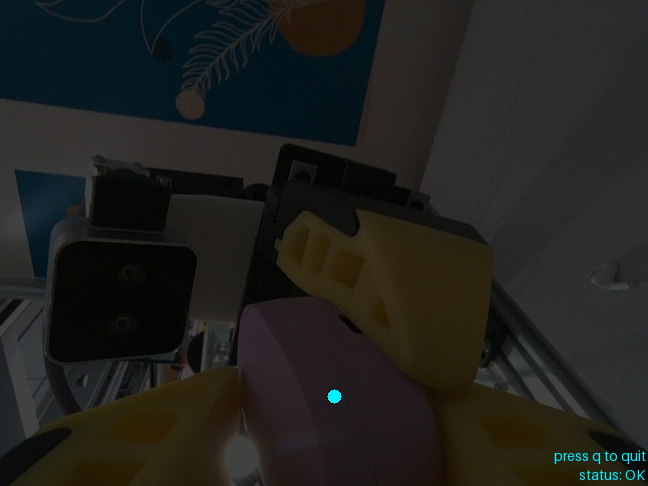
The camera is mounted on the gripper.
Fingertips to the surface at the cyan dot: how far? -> 2.8 centimeters
